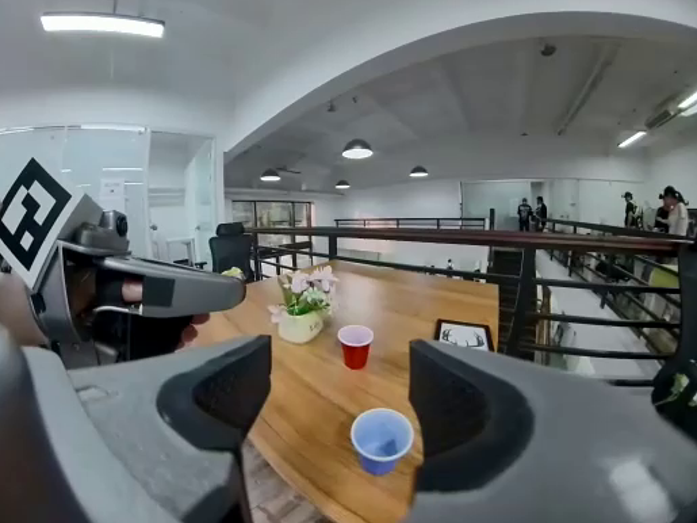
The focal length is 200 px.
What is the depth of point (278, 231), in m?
2.09
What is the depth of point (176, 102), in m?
2.13
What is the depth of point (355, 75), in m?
1.32
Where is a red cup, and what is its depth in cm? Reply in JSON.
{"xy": [357, 346], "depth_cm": 38.1}
